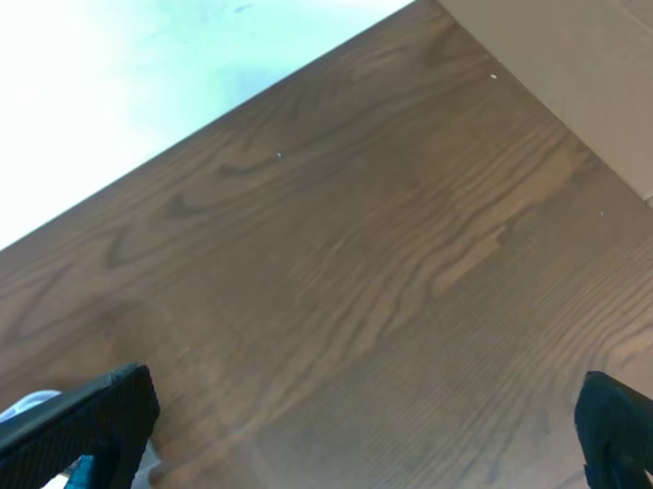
**What is the depth value of the surface at (x=294, y=410)?
[A] 16.8 centimetres
[B] 78.5 centimetres
[C] 28.1 centimetres
[D] 46.9 centimetres**
[D] 46.9 centimetres

**In terms of depth, which comes first from the camera: the surface at (x=31, y=247) or the surface at (x=497, y=303)?
[A] the surface at (x=497, y=303)
[B] the surface at (x=31, y=247)**
[A] the surface at (x=497, y=303)

**Length of the straight line joining the surface at (x=294, y=410) and the surface at (x=31, y=247)?
[A] 123.4 centimetres
[B] 37.7 centimetres
[C] 68.2 centimetres
[D] 223.1 centimetres**
[B] 37.7 centimetres

